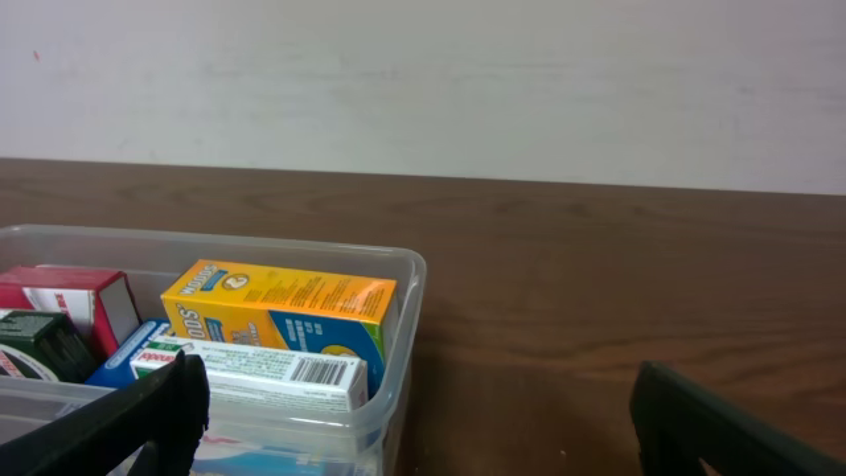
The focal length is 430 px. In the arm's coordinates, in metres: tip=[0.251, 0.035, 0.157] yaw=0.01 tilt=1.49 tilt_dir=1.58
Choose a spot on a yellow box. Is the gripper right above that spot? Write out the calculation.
Yellow box: pixel (309, 311)
Spot straight below the gripper: below the image
Gap right in the image ≈ -0.067 m
Gap up in the image ≈ 0.122 m
Image right, in the arm's axes = (cos(yaw), sin(yaw)) = (cos(0.01), sin(0.01)) = (1.000, 0.010)
Image up, in the arm's axes = (-sin(yaw), cos(yaw)) = (-0.010, 1.000)
Move = gap right * image right + gap up * image up = -0.067 * (1.000, 0.010) + 0.122 * (-0.010, 1.000) = (-0.068, 0.121) m
Goal = tip + move = (0.251, 0.035) + (-0.068, 0.121) = (0.183, 0.156) m
Distance to move = sqrt((-0.068)^2 + 0.121^2) = 0.139 m
Lined up (within 0.02 m)? 0.139 >= 0.02, so no
